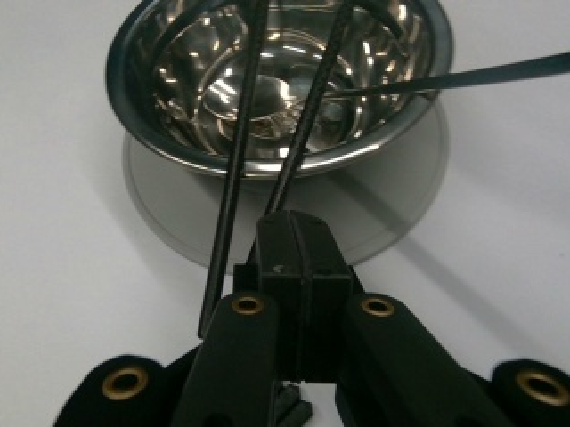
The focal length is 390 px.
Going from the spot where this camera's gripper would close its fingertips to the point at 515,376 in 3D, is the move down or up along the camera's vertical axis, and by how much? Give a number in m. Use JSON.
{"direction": "down", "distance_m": 0.017}

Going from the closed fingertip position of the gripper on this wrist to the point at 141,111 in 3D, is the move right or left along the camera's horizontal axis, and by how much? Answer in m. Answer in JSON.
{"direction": "left", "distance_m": 0.054}

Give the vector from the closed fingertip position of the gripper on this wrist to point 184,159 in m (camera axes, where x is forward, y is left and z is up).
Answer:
(0.016, 0.033, 0.025)

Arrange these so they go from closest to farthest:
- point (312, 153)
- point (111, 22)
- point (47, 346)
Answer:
1. point (312, 153)
2. point (47, 346)
3. point (111, 22)

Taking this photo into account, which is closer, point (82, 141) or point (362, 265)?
point (362, 265)

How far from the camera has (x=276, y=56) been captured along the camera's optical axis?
0.669ft

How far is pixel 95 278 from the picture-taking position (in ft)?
0.534

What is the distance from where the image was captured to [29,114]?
8.37 inches

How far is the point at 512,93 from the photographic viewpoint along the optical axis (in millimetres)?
206

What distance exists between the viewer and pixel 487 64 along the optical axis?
0.712 ft

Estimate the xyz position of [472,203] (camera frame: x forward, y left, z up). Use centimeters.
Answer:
(17.6, -8.1, 0.4)

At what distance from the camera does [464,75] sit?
128 millimetres

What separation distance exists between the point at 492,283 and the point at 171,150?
0.132 metres

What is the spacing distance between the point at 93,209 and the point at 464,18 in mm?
234

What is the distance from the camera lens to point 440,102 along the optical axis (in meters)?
0.205

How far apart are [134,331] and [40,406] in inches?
1.69

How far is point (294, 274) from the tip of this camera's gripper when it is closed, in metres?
0.038

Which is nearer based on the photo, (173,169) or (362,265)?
(362,265)

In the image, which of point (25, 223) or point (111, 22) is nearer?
point (25, 223)

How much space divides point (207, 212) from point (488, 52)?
17.7 cm

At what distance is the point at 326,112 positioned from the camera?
190 millimetres

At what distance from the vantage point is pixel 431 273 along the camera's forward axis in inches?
6.33

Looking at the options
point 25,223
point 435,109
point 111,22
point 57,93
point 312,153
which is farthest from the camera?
point 111,22

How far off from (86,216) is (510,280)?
186 mm

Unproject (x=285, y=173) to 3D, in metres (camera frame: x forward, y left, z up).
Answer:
(0.106, 0.000, 0.011)

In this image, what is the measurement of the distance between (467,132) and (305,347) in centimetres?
15.9

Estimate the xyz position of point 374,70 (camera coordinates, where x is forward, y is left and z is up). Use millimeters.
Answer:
(182, -41, 66)
